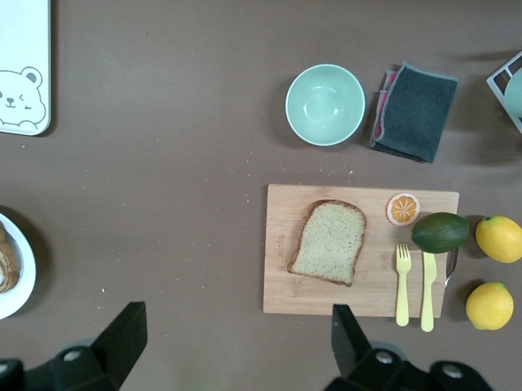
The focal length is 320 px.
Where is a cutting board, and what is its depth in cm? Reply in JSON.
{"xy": [290, 293], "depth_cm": 57.3}
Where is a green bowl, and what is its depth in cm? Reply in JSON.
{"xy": [325, 97], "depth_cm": 50.7}
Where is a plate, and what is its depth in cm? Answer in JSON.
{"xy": [15, 297], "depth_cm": 56.1}
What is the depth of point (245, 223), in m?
0.563
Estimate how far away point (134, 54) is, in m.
0.514
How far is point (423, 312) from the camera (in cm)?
57.1
